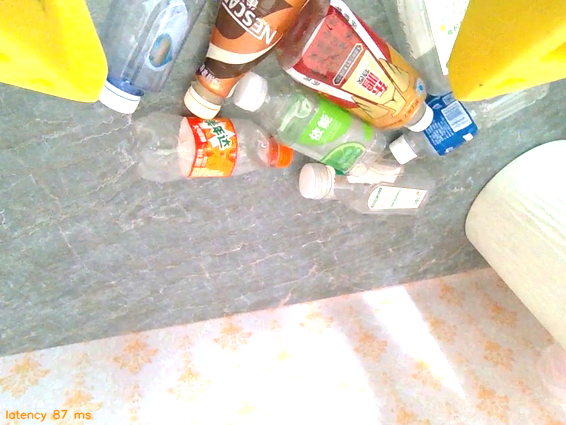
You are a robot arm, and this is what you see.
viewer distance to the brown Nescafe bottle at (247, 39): 26.1 cm
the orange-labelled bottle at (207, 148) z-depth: 30.5 cm
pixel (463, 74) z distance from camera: 8.8 cm
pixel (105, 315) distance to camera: 48.3 cm
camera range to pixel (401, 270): 62.3 cm
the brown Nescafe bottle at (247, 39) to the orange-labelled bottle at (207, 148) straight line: 9.5 cm
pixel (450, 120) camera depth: 36.6 cm
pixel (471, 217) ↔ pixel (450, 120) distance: 25.8 cm
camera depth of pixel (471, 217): 56.2 cm
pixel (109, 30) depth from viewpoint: 26.7 cm
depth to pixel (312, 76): 28.2 cm
